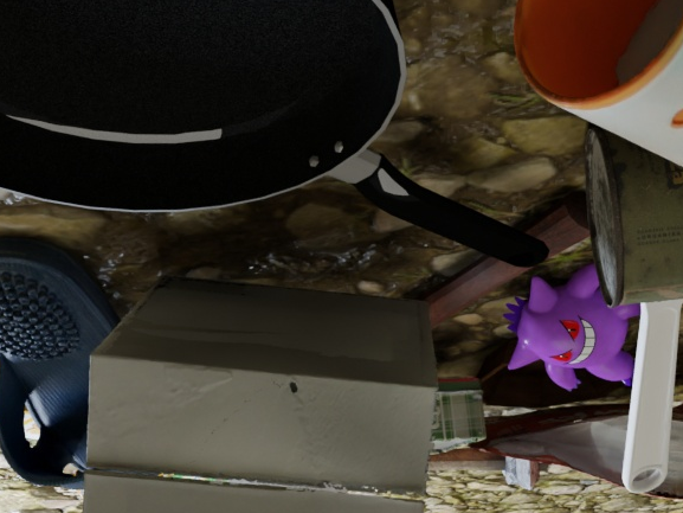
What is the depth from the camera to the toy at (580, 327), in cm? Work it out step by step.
Opposite edges: (503, 315), (639, 314)
True size across the view ≈ 9.0 cm
Size in pixels = √((639 − 503)² + (315 − 314)²) = 136 px
Focal length ≈ 1090 px
Distance from the camera = focal length × true size / size in pixels = 1090 × 9.0 / 136 = 72.1 cm
